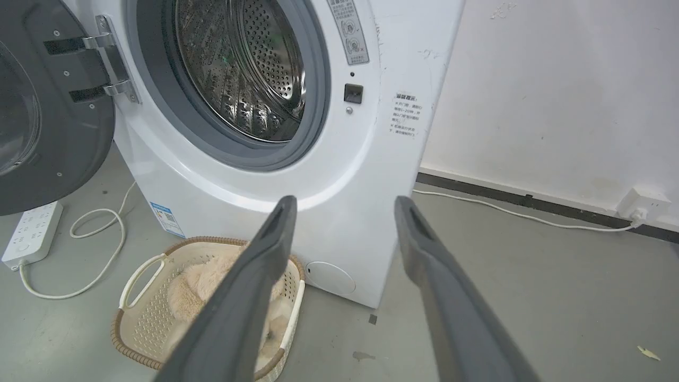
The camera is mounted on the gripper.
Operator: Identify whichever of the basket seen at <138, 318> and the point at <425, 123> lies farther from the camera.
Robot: The basket seen at <138, 318>
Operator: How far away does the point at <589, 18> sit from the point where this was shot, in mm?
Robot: Approx. 541 mm
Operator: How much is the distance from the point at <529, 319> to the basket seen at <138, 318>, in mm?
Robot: Approx. 808 mm
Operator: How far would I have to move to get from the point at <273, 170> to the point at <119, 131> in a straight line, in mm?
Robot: Approx. 339 mm
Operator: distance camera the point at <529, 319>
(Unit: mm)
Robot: Approx. 577 mm
